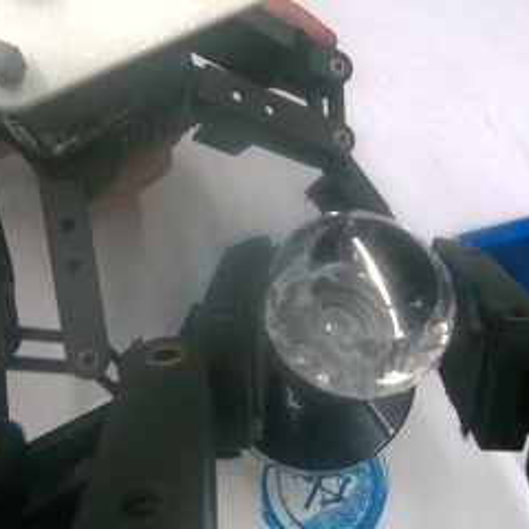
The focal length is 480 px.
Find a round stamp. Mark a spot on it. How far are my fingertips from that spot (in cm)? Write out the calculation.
Where the fingertips would meet: pixel (350, 292), depth ≈ 11.2 cm
Round stamp: pixel (338, 499), depth ≈ 16.5 cm
Forward = object depth - fingertip depth = 16.5 - 11.2 = 5.3 cm
Right of the fingertips ≈ 0.0 cm
Down from the fingertips ≈ 7.5 cm
Total distance = √(forward² + right² + down²) = √(5.3² + 0.0² + 7.5²) = 9.2 cm
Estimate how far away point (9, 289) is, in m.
0.114
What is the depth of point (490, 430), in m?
0.079
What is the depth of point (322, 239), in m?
0.084
